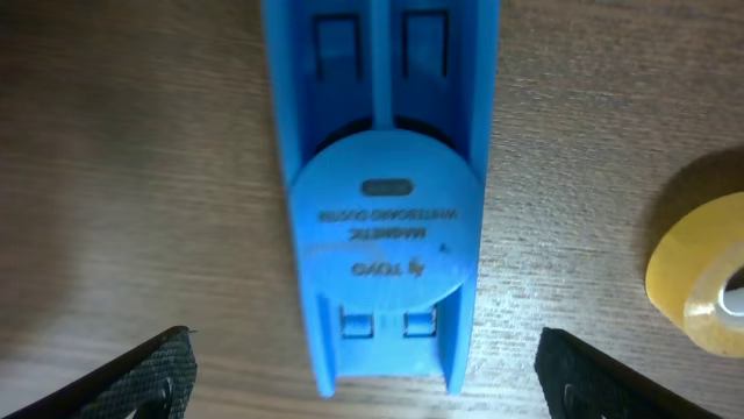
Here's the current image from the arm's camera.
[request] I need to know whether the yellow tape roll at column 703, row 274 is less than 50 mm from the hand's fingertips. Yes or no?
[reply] No
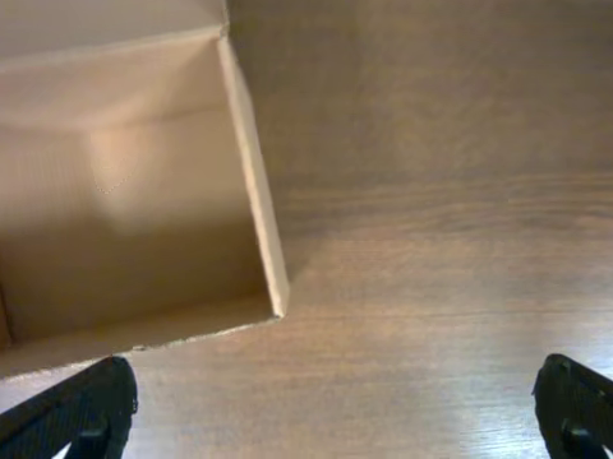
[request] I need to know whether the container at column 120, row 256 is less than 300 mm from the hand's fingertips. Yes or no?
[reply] Yes
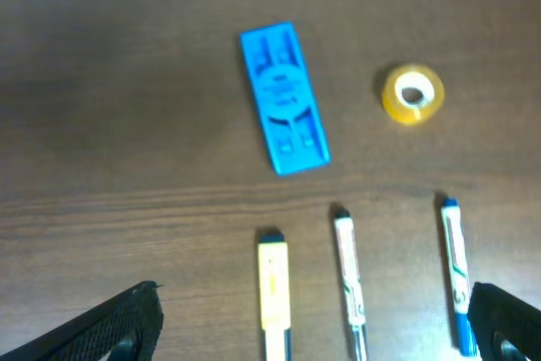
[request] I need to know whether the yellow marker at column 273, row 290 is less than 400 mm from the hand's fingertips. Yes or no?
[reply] Yes
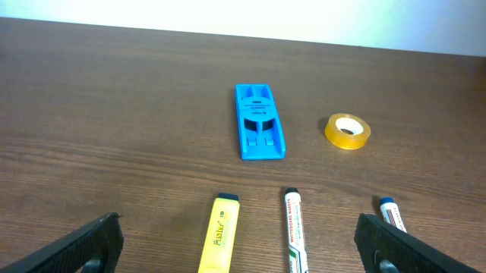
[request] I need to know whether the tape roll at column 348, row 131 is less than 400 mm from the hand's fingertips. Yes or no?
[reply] Yes
